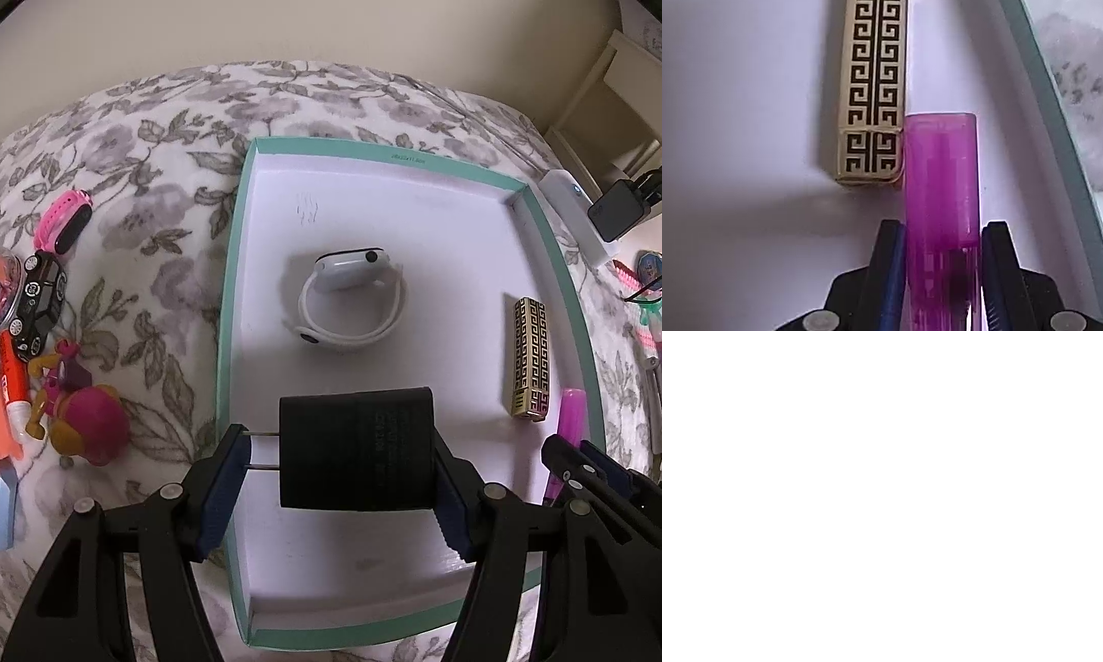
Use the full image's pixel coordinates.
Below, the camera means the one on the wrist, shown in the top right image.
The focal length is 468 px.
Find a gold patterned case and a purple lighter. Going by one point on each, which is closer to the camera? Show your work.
Gold patterned case: at (874, 63), depth: about 14.6 cm
Purple lighter: at (943, 245), depth: about 11.2 cm
Depths: 11.2 < 14.6
Closer: purple lighter
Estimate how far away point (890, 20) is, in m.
0.150
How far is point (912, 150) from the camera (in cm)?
12.3
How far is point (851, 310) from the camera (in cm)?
8.3
